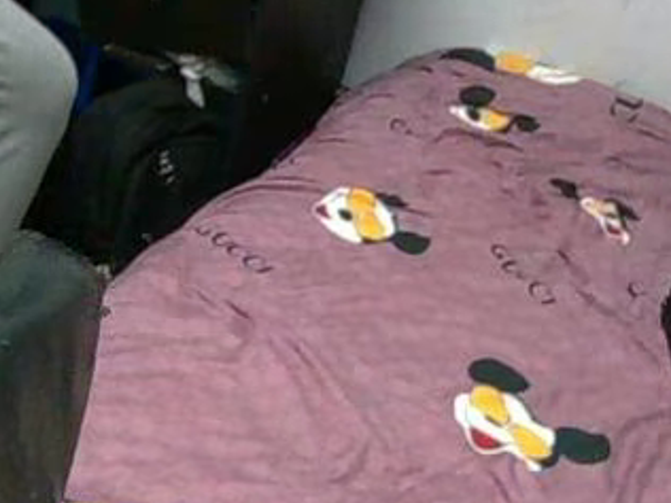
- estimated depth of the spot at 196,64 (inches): 47.4
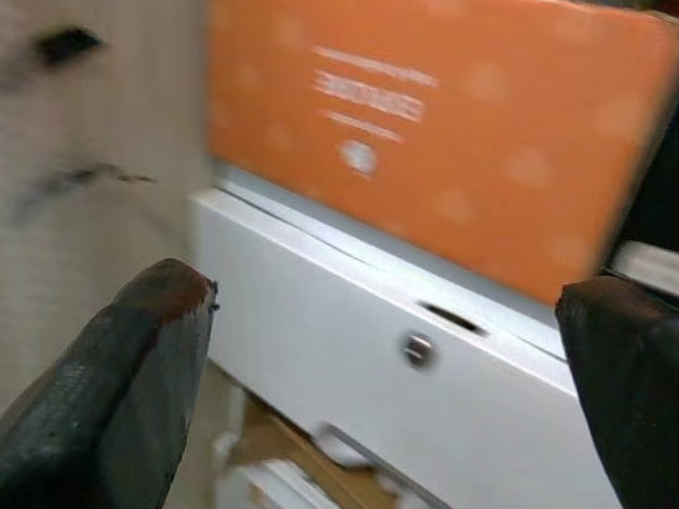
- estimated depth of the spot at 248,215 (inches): 14.8
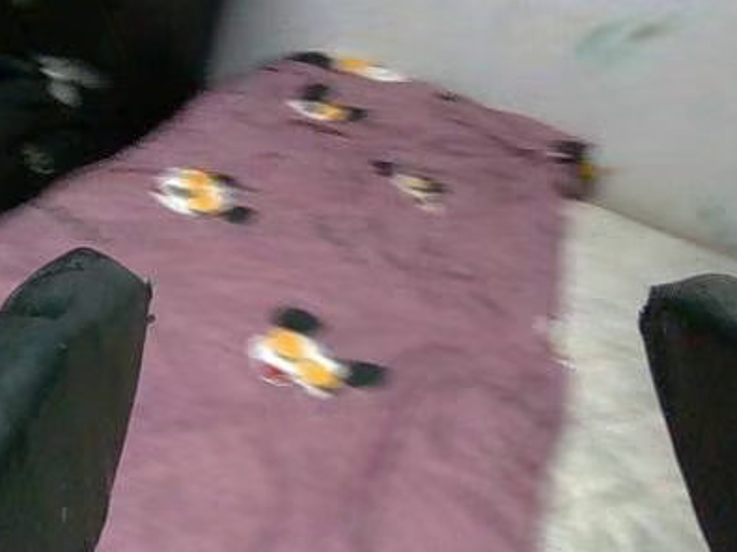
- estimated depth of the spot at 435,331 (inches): 32.8
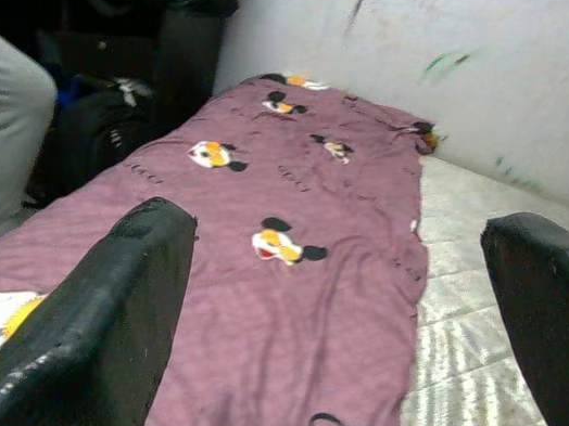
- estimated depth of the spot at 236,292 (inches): 25.2
